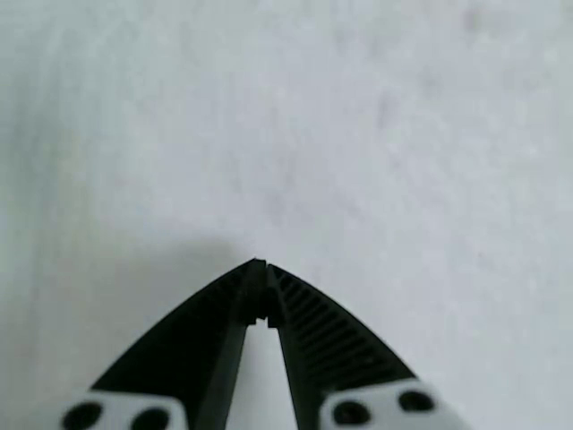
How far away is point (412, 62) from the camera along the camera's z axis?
0.478 ft

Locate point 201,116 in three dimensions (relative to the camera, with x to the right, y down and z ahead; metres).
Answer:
(-0.031, -0.036, 0.148)

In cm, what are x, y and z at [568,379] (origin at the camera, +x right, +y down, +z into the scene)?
(8.9, 5.2, 12.6)

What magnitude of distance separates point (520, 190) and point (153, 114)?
131mm

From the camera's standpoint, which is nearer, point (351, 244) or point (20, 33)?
point (351, 244)

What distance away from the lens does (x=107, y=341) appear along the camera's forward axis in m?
0.139

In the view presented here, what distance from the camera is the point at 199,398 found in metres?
0.078

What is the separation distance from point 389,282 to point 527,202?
0.177ft

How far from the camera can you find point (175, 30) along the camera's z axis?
0.154 meters

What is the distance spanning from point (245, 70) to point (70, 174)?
0.245 feet

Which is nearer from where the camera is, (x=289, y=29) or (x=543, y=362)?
(x=543, y=362)

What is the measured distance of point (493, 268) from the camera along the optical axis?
0.132m

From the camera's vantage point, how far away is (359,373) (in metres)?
0.086

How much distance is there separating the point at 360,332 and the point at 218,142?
8.4 centimetres

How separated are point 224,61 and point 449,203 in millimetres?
96

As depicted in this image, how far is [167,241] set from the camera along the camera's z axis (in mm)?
142

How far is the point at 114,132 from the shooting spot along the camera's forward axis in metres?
0.149

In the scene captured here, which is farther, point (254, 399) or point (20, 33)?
point (20, 33)

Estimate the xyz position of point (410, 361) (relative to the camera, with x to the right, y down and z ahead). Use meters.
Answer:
(0.040, 0.047, 0.130)

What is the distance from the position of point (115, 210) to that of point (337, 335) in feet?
0.305

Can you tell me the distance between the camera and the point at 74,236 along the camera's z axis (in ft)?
0.476
